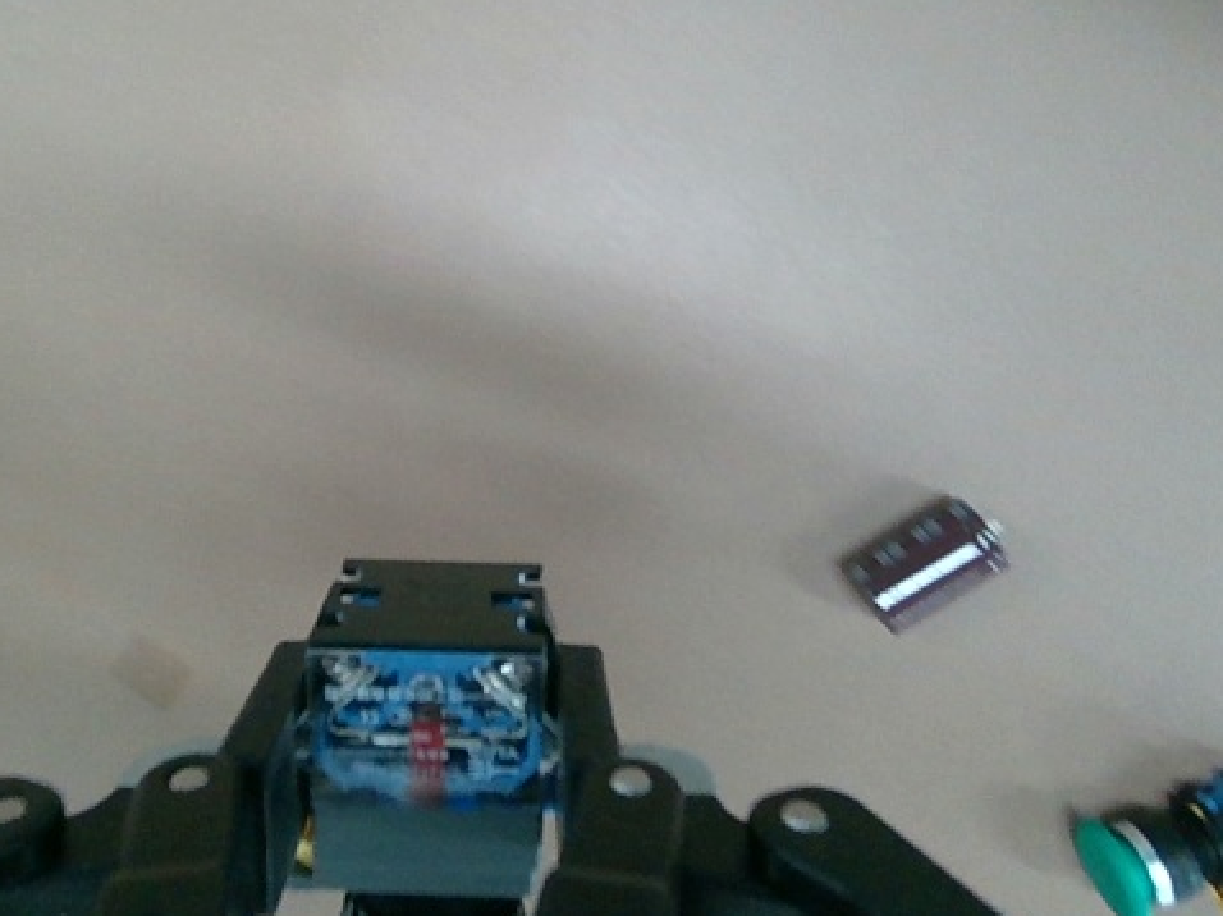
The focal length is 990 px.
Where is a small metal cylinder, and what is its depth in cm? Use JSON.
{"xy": [922, 566], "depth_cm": 36.5}
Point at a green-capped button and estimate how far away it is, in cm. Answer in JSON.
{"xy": [1167, 866], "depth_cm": 36.7}
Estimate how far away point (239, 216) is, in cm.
39.6
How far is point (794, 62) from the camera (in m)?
0.374
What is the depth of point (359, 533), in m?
0.405
